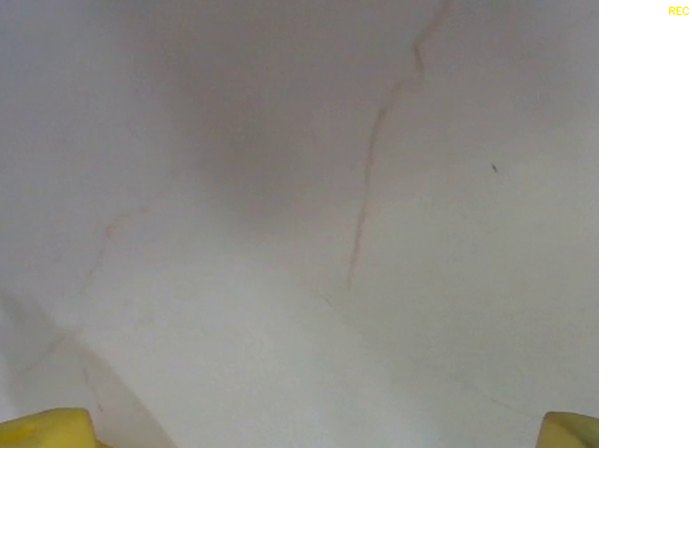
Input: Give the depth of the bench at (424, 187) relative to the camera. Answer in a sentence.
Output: I'd say 18.8 centimeters.
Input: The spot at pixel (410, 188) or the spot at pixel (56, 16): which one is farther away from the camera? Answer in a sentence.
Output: I think the spot at pixel (56, 16).
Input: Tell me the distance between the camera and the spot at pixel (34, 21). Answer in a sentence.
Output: The spot at pixel (34, 21) sits about 23.3 centimeters away.
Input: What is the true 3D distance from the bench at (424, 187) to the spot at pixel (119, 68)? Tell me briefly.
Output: 13.0 centimeters or so.
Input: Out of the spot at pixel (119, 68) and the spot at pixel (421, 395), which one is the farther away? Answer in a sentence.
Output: I'd go with the spot at pixel (119, 68).
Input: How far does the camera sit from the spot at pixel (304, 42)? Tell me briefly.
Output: About 19.9 centimeters from the camera.
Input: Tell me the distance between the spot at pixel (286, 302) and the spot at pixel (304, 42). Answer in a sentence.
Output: My estimate is 9.5 centimeters.
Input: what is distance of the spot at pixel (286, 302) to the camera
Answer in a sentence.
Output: I'd say 20.5 centimeters.
